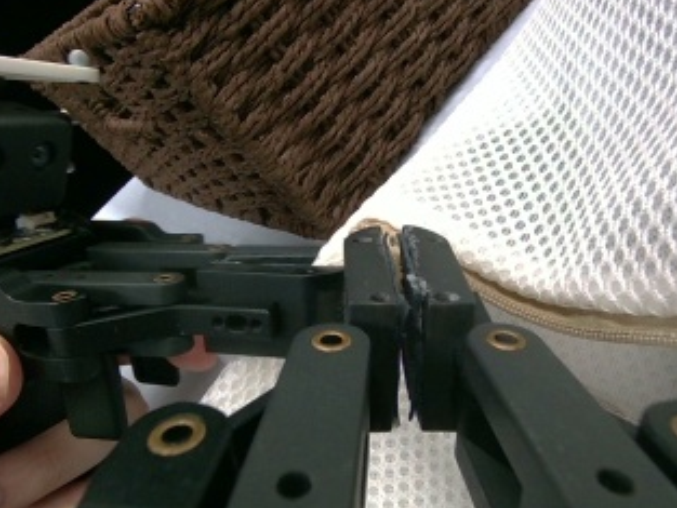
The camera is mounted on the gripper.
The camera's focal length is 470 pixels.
- depth of the zip @ column 611, row 323 (centimetres): 9.9
- pixel column 394, row 344 range from camera (centimetres): 7.8
- pixel column 258, row 182 depth (from camera) (centimetres): 21.1
- pixel column 152, row 303 range from camera (centimetres): 11.6
- distance the zip @ column 611, row 323 to pixel column 394, row 344 (centimetres): 5.4
- camera range to pixel column 297, row 232 (centimetres): 23.3
- pixel column 94, row 55 depth (from camera) (centimetres): 19.1
